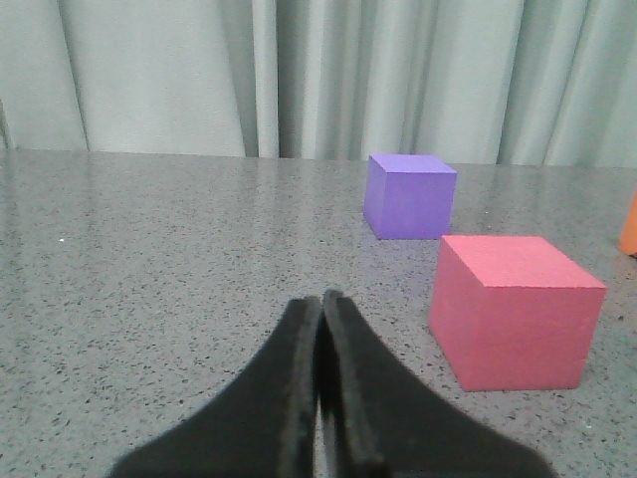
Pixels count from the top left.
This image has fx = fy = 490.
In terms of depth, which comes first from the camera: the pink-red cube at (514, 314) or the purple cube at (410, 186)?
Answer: the pink-red cube
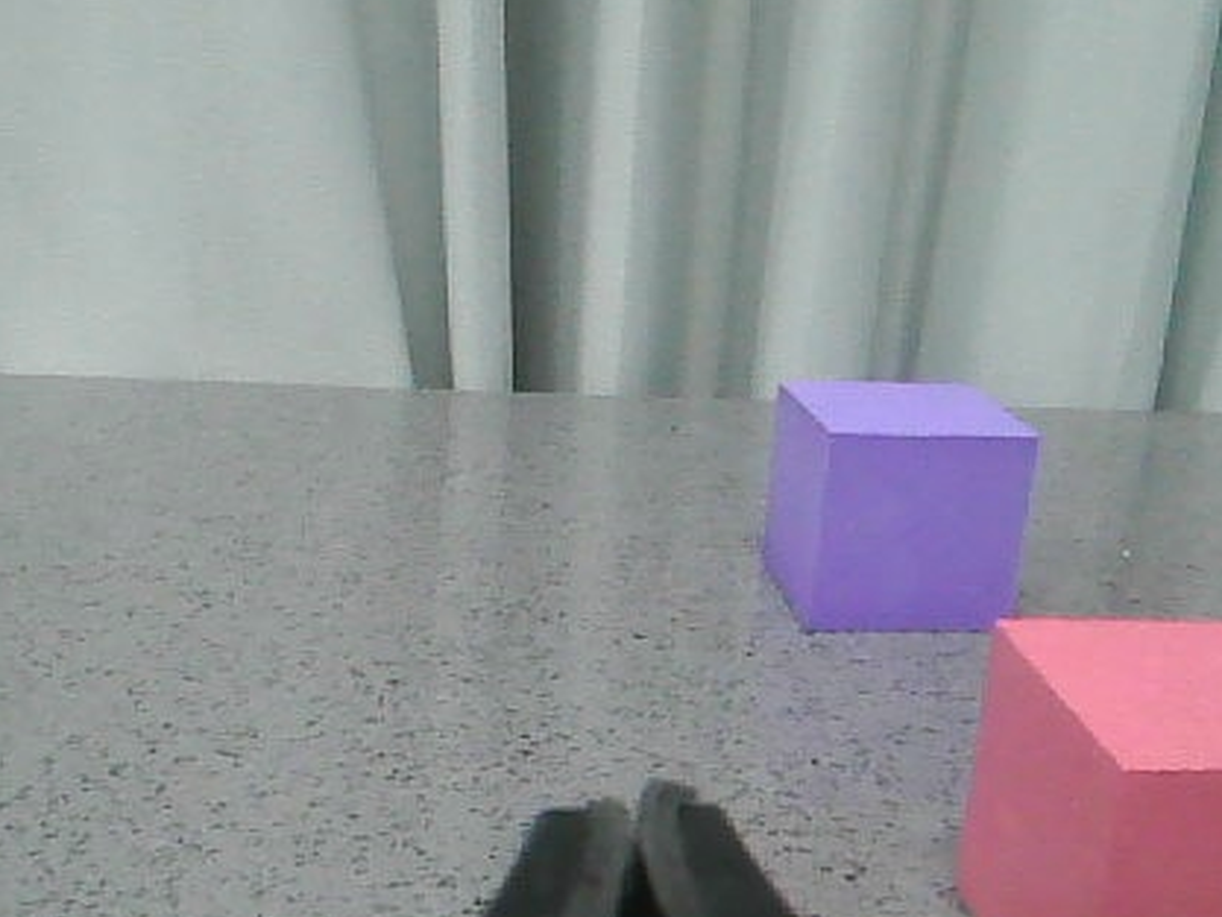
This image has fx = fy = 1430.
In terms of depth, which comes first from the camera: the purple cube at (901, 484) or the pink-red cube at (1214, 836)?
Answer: the pink-red cube
